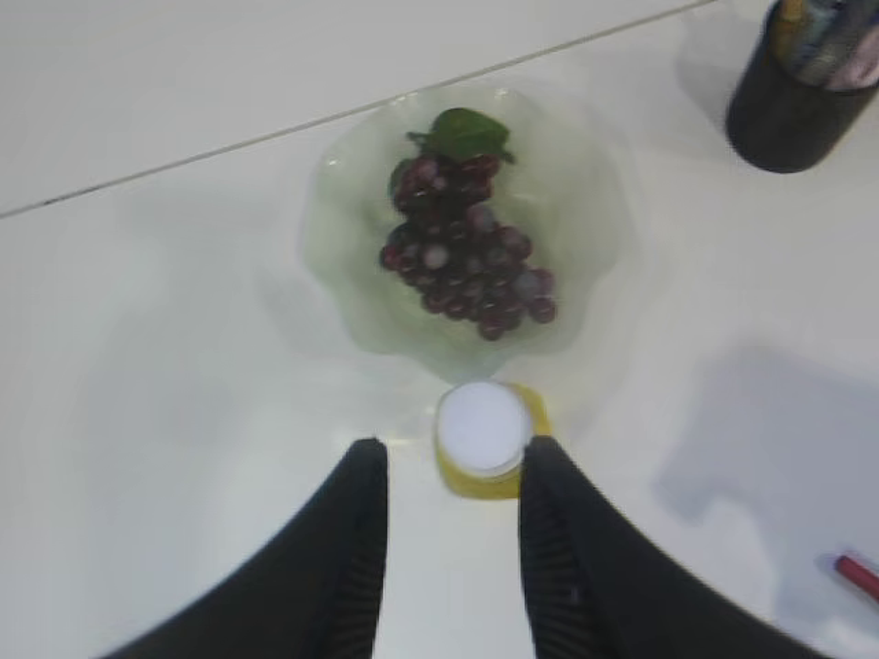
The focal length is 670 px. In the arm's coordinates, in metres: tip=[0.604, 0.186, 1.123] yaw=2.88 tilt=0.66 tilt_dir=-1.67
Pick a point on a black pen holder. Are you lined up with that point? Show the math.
Black pen holder: at (804, 83)
Going straight down, the gripper lands at: (500, 499)
Gap right in the image ≈ 0.186 m
Gap up in the image ≈ 0.248 m
Image right, in the arm's axes = (cos(yaw), sin(yaw)) = (cos(2.88), sin(2.88)) = (-0.966, 0.259)
Image up, in the arm's axes = (-sin(yaw), cos(yaw)) = (-0.259, -0.966)
Move = gap right * image right + gap up * image up = 0.186 * (-0.966, 0.259) + 0.248 * (-0.259, -0.966) = (-0.244, -0.191) m
New position = tip + move = (0.604, 0.186) + (-0.244, -0.191) = (0.360, -0.005) m
Length of the move = sqrt((-0.244)^2 + (-0.191)^2) = 0.310 m
Lined up (within 0.02 m)? 0.310 >= 0.02, so no
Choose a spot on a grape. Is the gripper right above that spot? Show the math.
Grape: at (466, 246)
Going straight down, the gripper lands at: (500, 499)
Gap right in the image ≈ -0.023 m
Gap up in the image ≈ 0.159 m
Image right, in the arm's axes = (cos(yaw), sin(yaw)) = (cos(2.88), sin(2.88)) = (-0.966, 0.259)
Image up, in the arm's axes = (-sin(yaw), cos(yaw)) = (-0.259, -0.966)
Move = gap right * image right + gap up * image up = -0.023 * (-0.966, 0.259) + 0.159 * (-0.259, -0.966) = (-0.019, -0.160) m
New position = tip + move = (0.604, 0.186) + (-0.019, -0.160) = (0.585, 0.026) m
Length of the move = sqrt((-0.019)^2 + (-0.160)^2) = 0.161 m
Lined up (within 0.02 m)? 0.161 >= 0.02, so no
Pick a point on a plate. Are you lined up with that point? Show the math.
Plate: at (345, 206)
Going straight down, the gripper lands at: (500, 499)
Gap right in the image ≈ -0.116 m
Gap up in the image ≈ 0.209 m
Image right, in the arm's axes = (cos(yaw), sin(yaw)) = (cos(2.88), sin(2.88)) = (-0.966, 0.259)
Image up, in the arm's axes = (-sin(yaw), cos(yaw)) = (-0.259, -0.966)
Move = gap right * image right + gap up * image up = -0.116 * (-0.966, 0.259) + 0.209 * (-0.259, -0.966) = (0.058, -0.232) m
New position = tip + move = (0.604, 0.186) + (0.058, -0.232) = (0.662, -0.046) m
Length of the move = sqrt(0.058^2 + (-0.232)^2) = 0.239 m
Lined up (within 0.02 m)? 0.239 >= 0.02, so no
